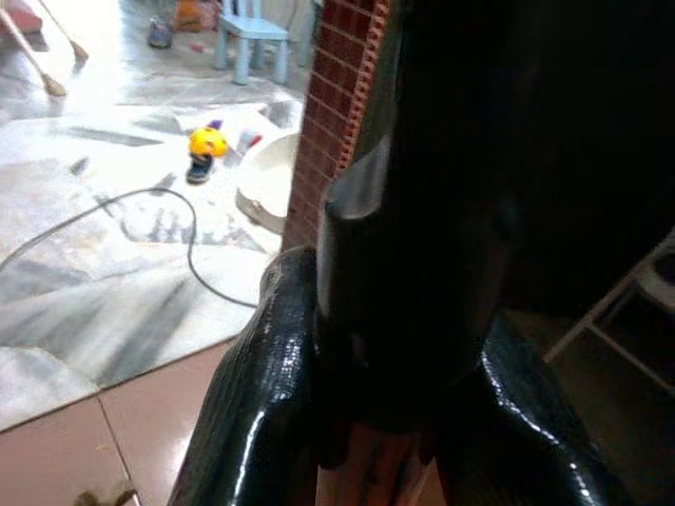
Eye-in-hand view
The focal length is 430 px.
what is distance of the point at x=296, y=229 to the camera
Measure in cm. 119.0 cm.
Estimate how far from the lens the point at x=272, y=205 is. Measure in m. 1.387 m.
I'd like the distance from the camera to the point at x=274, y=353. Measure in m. 0.060 m.
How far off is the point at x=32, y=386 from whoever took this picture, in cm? 85.1 cm.
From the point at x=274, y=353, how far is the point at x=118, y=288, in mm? 1154 mm.
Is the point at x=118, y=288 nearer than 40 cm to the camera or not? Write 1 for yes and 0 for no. 0
